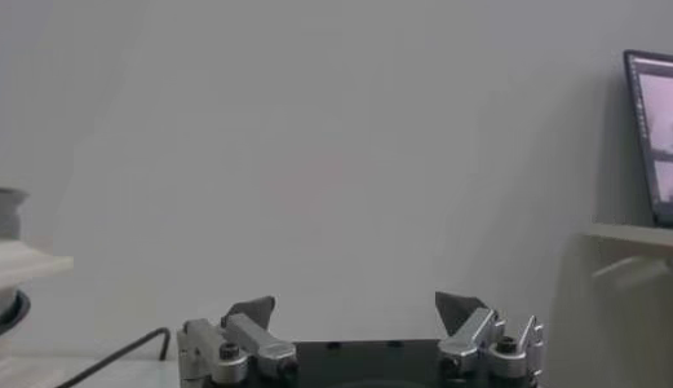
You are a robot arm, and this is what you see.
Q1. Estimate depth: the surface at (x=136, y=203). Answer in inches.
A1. Roughly 20.9in

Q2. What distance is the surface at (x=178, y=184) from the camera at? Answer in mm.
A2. Roughly 535mm

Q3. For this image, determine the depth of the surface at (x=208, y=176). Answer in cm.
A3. Roughly 53.9cm

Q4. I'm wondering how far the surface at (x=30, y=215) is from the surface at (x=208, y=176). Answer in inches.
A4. Roughly 8.5in

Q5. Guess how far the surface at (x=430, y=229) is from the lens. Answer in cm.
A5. Roughly 57.2cm

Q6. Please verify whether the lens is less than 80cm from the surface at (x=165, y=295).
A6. Yes

